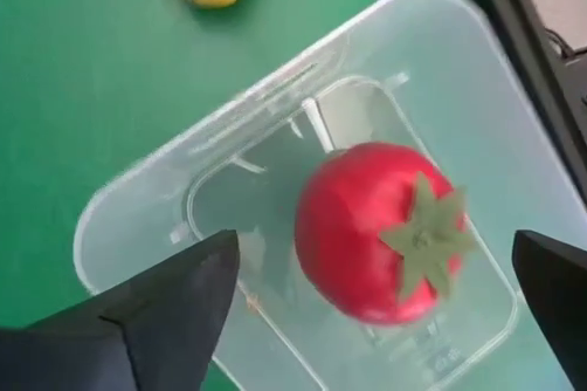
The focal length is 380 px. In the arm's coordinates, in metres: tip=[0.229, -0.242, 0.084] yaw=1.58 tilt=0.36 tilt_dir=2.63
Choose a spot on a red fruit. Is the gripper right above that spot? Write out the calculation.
Red fruit: pixel (379, 198)
Spot straight below the gripper: (365, 239)
Gap right in the image ≈ 0.005 m
Gap up in the image ≈ 0.012 m
Image right, in the arm's axes = (cos(yaw), sin(yaw)) = (cos(1.58), sin(1.58)) = (-0.009, 1.000)
Image up, in the arm's axes = (-sin(yaw), cos(yaw)) = (-1.000, -0.009)
Move = gap right * image right + gap up * image up = 0.005 * (-0.009, 1.000) + 0.012 * (-1.000, -0.009) = (-0.012, 0.005) m
Target = tip + move = (0.229, -0.242) + (-0.012, 0.005) = (0.217, -0.237) m
Length of the move = sqrt((-0.012)^2 + 0.005^2) = 0.013 m
Lined up (within 0.02 m)? 0.013 < 0.02, so yes
